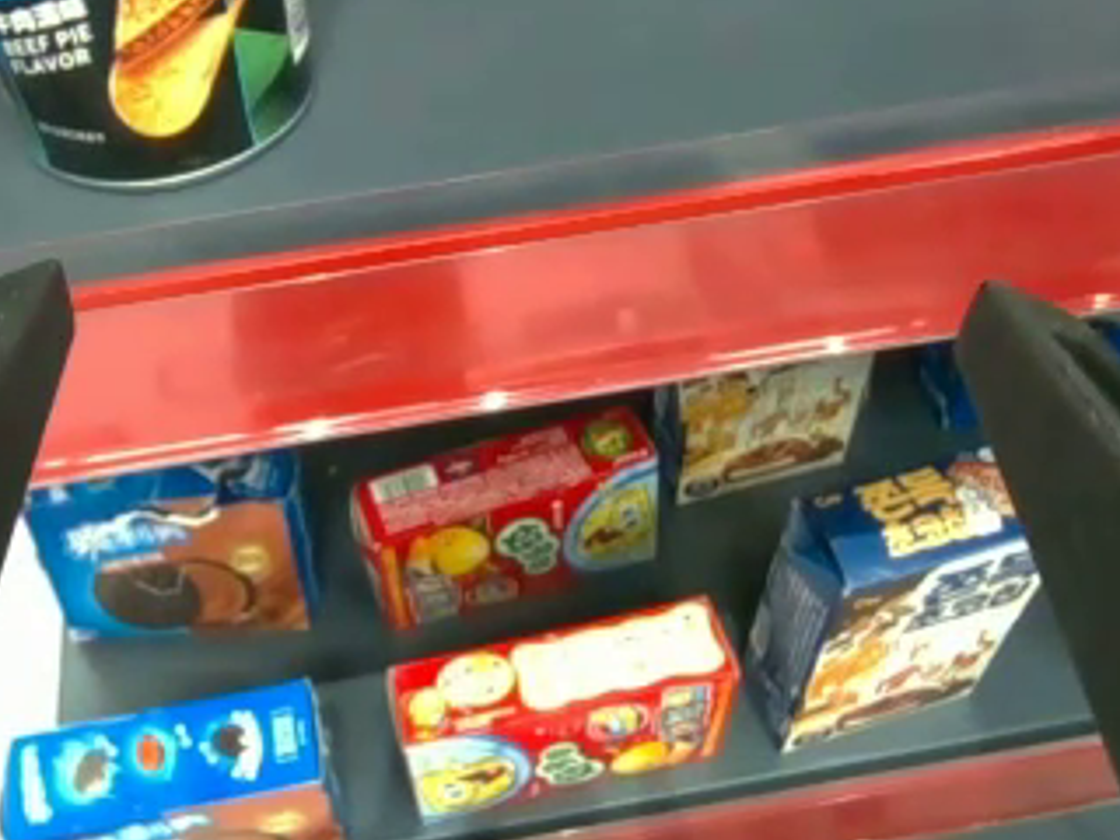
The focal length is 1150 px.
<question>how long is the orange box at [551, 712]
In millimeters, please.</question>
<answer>144</answer>
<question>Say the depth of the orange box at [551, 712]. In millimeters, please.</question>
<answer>477</answer>
